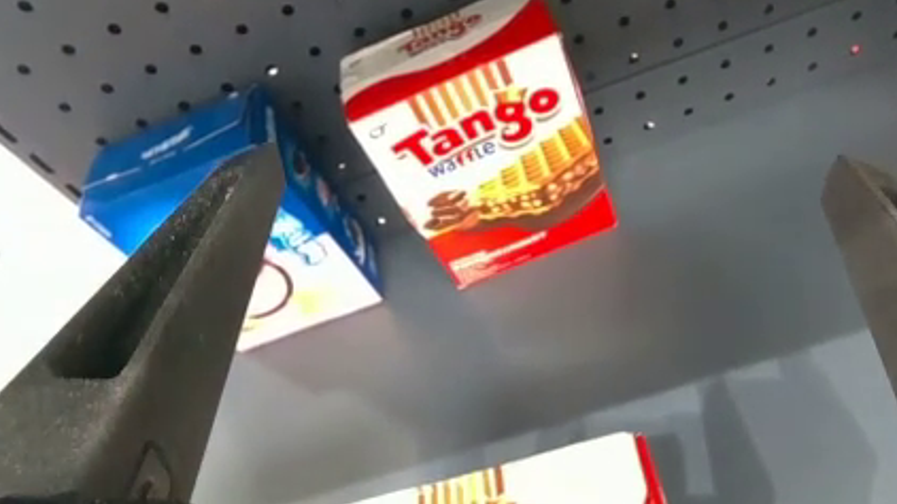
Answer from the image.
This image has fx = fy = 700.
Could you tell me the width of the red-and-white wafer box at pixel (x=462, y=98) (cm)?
10.4

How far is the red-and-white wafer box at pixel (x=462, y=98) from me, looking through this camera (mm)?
315

